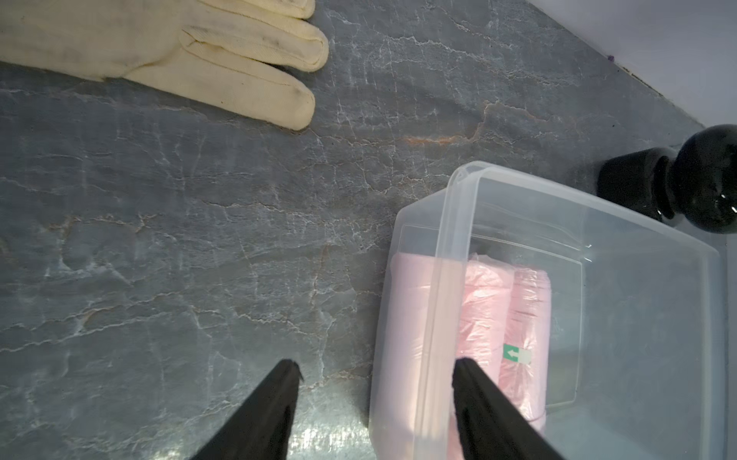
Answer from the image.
Query: Move the end effector until it points at the cream fabric glove located at (190, 48) — how far in each direction, sideways and vertical in cm? Answer in JSON. Count left and up as positive.
Result: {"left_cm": 10.8, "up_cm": 10.8}
Query: Which way is the storage box located at (635, 365), left or right of the gripper jaws? Answer in JSON.
Result: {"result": "right"}
Query: Looking at the image, how far left or right of the fingertips is the black vase located at (664, 187) in cm? Answer in JSON. Count left as positive.
Result: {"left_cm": -31.6}
Query: Would the storage box located at (635, 365) remain out ahead of the end effector after it moves 10 cm forward? Answer in JSON.
Result: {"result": true}
Query: Forward distance along the approach axis, fingertips to the cream fabric glove located at (190, 48) in cm? Answer in JSON.
Result: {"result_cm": 12.1}
